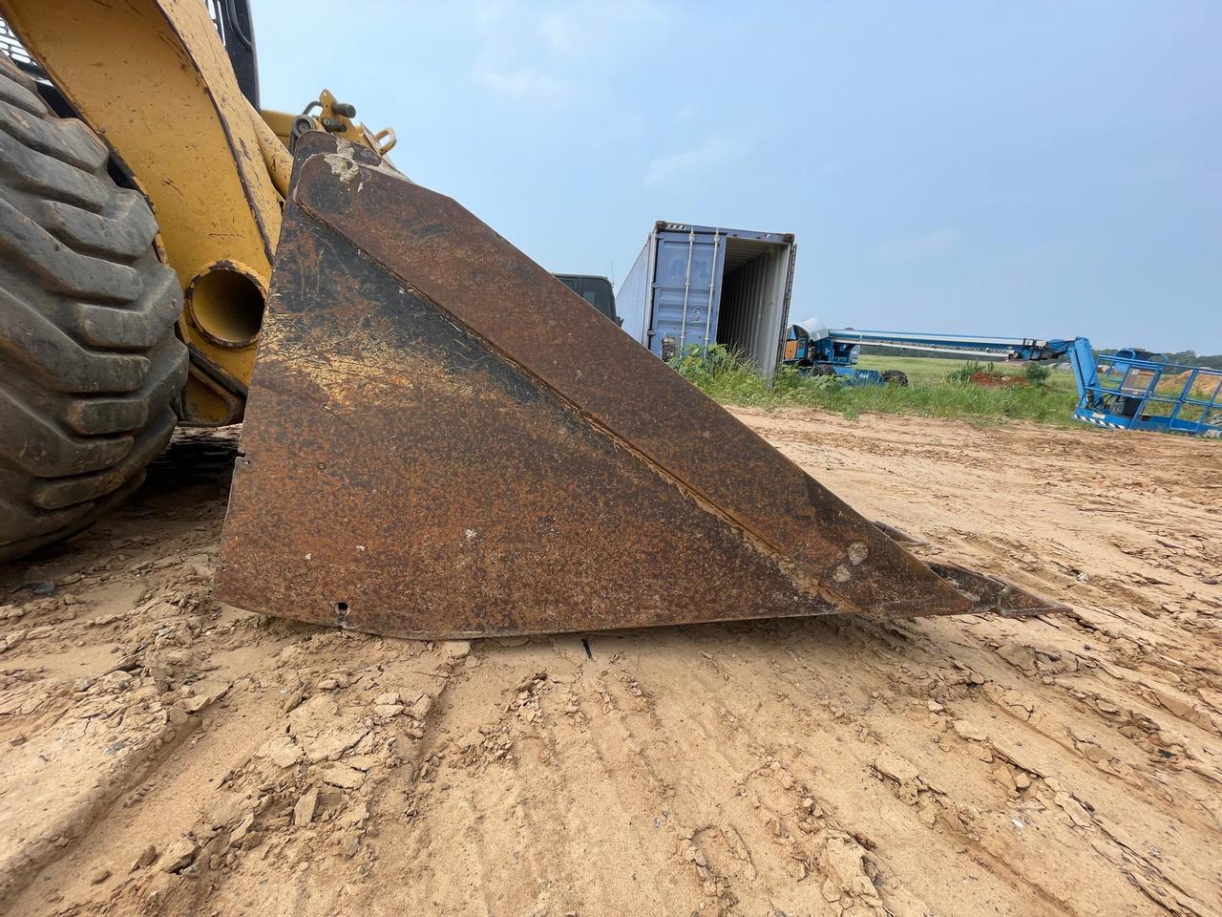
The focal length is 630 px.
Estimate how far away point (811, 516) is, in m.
1.110
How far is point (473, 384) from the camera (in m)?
1.103
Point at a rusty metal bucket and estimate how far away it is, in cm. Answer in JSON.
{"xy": [510, 453], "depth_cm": 110.6}
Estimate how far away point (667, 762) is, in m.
1.018
